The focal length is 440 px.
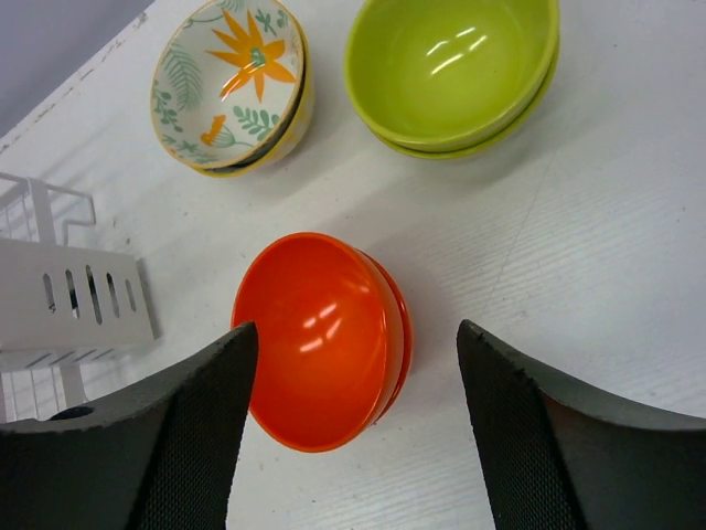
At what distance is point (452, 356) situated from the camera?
270 mm

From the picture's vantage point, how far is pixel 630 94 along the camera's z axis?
0.805 ft

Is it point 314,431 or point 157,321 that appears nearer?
point 314,431

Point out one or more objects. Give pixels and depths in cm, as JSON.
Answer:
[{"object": "caddy", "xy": [72, 298], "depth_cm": 30.7}, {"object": "cream flower-patterned bowl", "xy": [231, 83], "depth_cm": 32.7}]

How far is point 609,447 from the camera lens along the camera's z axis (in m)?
0.061

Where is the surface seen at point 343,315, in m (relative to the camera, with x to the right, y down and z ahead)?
(-0.011, 0.027, 0.273)

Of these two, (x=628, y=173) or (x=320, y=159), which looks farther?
(x=320, y=159)

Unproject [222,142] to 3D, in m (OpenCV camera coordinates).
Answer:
(-0.103, -0.095, 0.320)

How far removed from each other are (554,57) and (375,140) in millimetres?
126

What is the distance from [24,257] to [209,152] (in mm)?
140

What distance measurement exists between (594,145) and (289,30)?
0.653ft

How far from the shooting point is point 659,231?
23.3 centimetres

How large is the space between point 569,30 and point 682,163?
0.105 metres

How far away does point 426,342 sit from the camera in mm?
277

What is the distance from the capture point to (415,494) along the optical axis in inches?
10.63

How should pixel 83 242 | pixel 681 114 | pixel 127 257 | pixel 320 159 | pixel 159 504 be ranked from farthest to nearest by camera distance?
pixel 83 242 > pixel 127 257 > pixel 320 159 > pixel 681 114 > pixel 159 504

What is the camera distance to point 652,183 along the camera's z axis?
237mm

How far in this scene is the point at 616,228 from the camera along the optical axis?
24.1cm
